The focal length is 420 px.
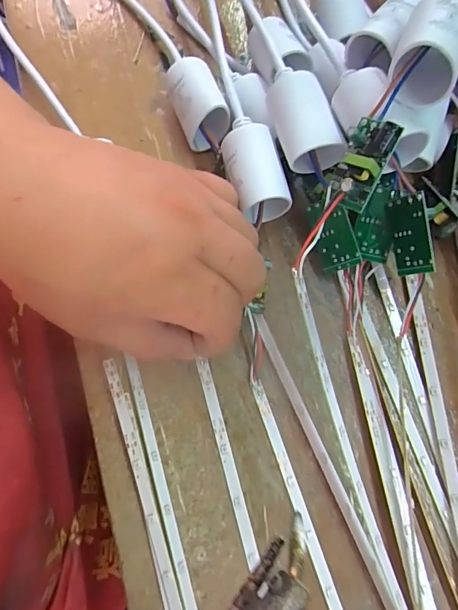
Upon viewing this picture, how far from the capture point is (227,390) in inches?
8.71

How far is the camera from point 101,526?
11.88 inches

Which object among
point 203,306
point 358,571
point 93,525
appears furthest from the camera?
point 93,525

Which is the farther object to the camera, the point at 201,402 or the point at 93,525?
the point at 93,525

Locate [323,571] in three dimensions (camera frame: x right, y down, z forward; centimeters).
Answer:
(4.4, 12.5, 20.0)

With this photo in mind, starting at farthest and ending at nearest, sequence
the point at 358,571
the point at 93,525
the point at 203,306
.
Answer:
the point at 93,525
the point at 358,571
the point at 203,306

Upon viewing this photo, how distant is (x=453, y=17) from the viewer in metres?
0.17

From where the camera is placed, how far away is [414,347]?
227 millimetres

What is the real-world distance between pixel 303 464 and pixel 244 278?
0.335ft

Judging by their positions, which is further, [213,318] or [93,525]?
[93,525]

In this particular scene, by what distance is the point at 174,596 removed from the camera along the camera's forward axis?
0.626 ft

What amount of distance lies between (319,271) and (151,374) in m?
0.11

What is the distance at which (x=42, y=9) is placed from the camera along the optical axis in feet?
0.92

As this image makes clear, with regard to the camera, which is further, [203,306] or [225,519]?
[225,519]

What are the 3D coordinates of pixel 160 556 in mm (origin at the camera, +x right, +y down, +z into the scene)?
(-31, 116, 195)

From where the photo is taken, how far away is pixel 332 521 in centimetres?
20.6

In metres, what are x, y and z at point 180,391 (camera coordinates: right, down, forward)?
(-0.025, 0.045, 0.221)

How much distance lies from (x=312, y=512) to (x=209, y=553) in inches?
2.10

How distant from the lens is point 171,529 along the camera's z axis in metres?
0.20

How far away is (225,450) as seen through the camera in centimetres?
21.2

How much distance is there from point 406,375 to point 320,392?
0.05m

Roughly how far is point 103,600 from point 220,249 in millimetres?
262

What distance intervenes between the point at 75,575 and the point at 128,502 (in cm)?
12.1
